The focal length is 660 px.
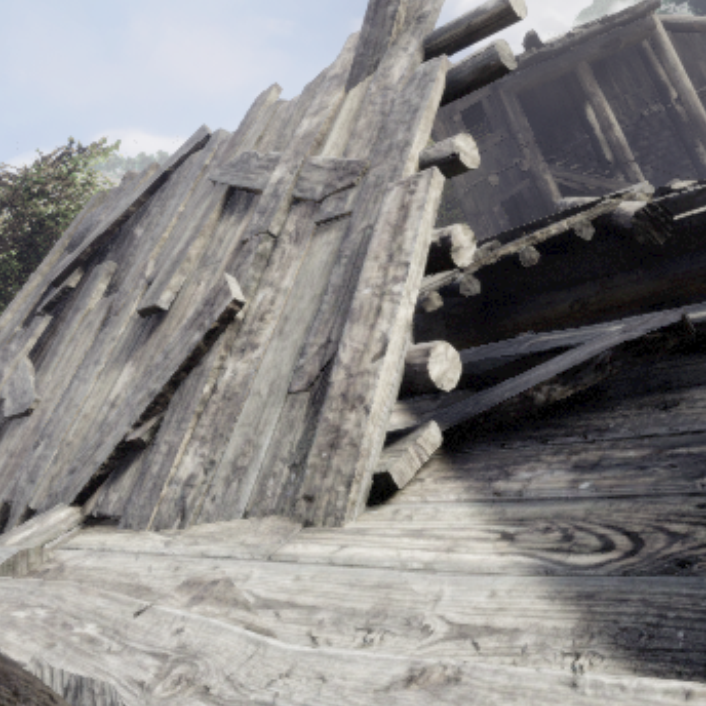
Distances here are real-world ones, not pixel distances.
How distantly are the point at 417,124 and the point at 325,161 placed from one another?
902mm

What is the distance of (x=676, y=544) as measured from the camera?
1.77m

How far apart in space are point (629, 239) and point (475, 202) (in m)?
11.8

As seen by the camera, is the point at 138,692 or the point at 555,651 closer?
the point at 555,651

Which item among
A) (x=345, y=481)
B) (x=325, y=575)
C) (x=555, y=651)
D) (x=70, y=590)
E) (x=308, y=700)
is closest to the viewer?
(x=555, y=651)

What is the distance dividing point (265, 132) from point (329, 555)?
4.67 m

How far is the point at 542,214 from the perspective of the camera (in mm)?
17811

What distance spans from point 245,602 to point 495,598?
105cm

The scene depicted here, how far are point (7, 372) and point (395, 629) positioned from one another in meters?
6.70

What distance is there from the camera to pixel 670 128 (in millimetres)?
18514

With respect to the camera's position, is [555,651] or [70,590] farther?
[70,590]

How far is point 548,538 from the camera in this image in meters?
2.08

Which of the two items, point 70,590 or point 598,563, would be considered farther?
point 70,590

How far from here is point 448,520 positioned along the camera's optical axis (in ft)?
8.19

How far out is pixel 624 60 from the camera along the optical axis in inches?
725

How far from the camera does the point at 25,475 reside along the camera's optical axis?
578cm

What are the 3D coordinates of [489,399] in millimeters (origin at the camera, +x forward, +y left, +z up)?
(3228, -680, -211)

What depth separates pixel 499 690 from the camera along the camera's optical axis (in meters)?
1.45

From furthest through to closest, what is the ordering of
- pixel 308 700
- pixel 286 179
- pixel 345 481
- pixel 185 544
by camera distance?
pixel 286 179, pixel 185 544, pixel 345 481, pixel 308 700

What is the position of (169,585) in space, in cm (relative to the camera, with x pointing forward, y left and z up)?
(306, 75, -95)

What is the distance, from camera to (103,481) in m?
4.74

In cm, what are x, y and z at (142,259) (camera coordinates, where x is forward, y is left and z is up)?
(663, 202, 96)

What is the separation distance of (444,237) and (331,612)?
1.90 meters
